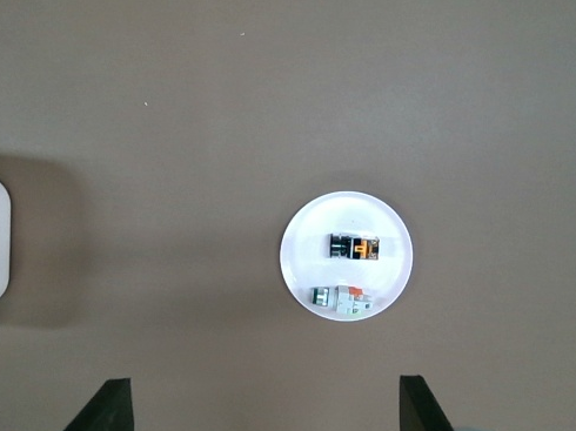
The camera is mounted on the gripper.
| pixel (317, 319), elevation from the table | 0.0 centimeters |
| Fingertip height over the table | 49.2 centimeters |
